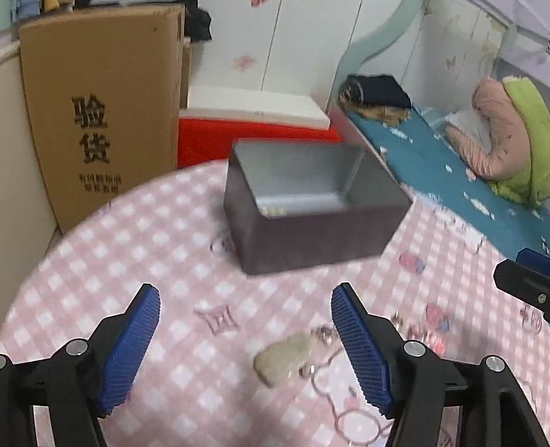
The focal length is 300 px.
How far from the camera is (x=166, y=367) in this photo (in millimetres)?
173

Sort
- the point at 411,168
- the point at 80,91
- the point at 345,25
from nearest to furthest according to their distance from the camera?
the point at 80,91, the point at 411,168, the point at 345,25

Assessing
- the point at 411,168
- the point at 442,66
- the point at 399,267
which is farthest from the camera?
the point at 442,66

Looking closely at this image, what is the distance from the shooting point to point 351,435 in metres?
0.161

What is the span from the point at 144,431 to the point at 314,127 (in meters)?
1.334

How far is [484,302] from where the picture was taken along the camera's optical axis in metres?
0.270

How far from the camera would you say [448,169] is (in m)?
1.188

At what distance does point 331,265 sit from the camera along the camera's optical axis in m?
0.267

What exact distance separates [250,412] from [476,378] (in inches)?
5.69

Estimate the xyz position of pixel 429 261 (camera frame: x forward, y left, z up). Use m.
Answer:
(0.300, -0.170, -0.042)

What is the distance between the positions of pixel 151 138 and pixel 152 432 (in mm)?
796

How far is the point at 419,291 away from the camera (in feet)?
0.870

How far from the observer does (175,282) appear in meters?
0.221

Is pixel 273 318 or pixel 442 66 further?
pixel 442 66

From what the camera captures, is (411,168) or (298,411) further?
(411,168)

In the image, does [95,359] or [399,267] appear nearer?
[95,359]

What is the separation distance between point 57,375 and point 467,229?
0.445m

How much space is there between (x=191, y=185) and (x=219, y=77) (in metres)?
1.292

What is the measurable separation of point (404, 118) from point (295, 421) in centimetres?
158.1

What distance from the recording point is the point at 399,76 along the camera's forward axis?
1507mm

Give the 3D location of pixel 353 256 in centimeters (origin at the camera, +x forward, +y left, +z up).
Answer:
(26.9, -7.2, -3.0)

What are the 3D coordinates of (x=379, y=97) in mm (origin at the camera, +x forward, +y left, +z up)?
(1313, -518, 600)

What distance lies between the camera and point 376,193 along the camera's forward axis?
0.292 meters
